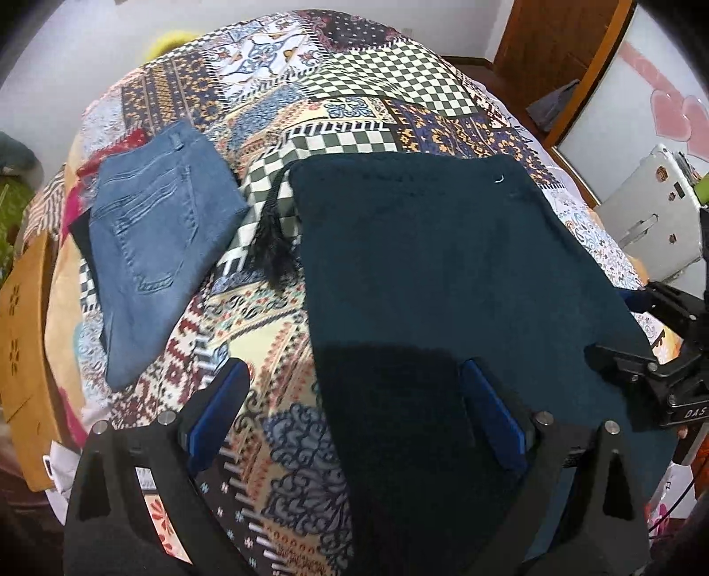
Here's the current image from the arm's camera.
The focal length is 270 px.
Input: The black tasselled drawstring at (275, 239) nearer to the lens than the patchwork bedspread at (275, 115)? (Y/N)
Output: Y
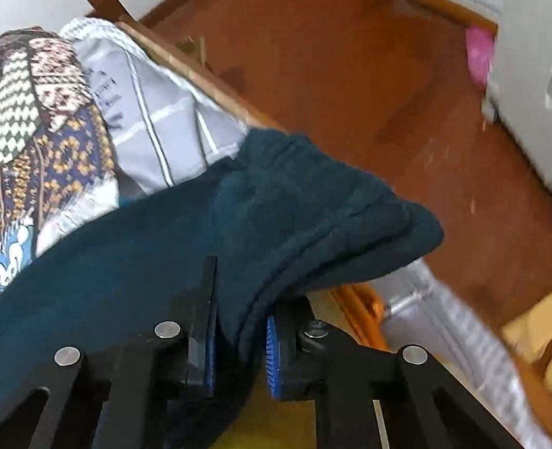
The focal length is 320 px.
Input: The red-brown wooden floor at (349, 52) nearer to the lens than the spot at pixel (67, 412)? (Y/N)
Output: N
